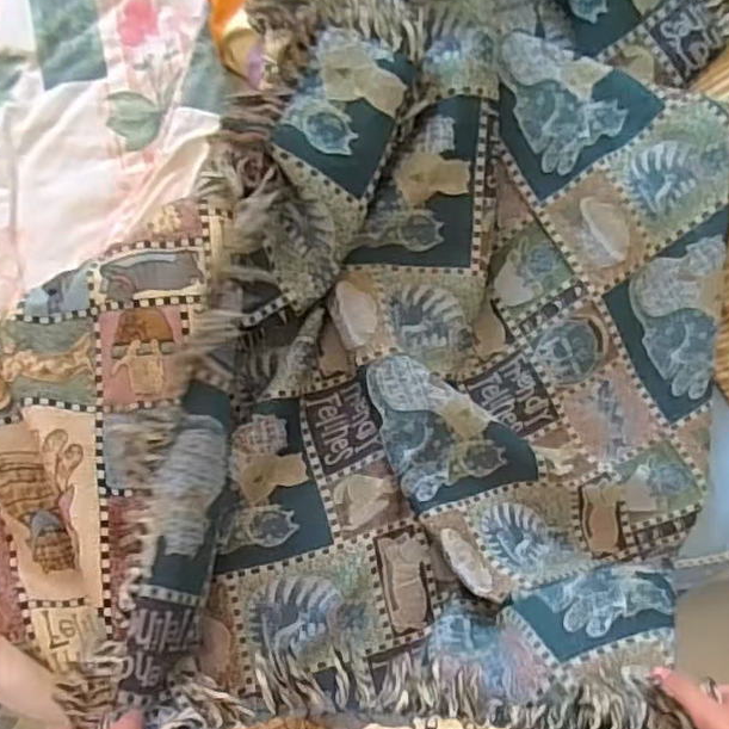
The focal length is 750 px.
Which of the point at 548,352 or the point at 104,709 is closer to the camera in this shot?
the point at 104,709

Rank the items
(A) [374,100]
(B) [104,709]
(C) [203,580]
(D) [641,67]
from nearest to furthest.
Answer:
(B) [104,709] → (C) [203,580] → (A) [374,100] → (D) [641,67]

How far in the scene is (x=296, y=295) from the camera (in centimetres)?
81.1

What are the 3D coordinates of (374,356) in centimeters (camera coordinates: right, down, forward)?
(1.3, 0.0, 78.8)

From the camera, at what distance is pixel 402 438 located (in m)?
0.765

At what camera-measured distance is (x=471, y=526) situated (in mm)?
751

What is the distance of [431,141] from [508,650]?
0.520 metres

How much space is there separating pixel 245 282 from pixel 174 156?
0.232 meters

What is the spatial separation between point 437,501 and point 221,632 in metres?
0.256

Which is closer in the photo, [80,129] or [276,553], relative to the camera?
[276,553]

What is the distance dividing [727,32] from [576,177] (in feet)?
0.838

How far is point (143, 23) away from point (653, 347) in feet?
2.386

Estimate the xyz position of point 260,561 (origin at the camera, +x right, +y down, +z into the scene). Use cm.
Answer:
(-10.5, 20.7, 74.9)

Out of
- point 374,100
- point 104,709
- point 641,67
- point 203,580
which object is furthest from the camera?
point 641,67

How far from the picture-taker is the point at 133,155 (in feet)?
3.211

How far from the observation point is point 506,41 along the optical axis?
892 millimetres

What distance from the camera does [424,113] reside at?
0.832m

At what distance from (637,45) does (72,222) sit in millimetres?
700

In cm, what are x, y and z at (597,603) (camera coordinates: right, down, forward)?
(20.6, 21.1, 61.6)

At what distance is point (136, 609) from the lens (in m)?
0.637

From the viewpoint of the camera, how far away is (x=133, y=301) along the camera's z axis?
774 mm

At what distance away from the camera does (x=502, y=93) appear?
0.882 metres

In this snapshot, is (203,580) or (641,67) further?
(641,67)
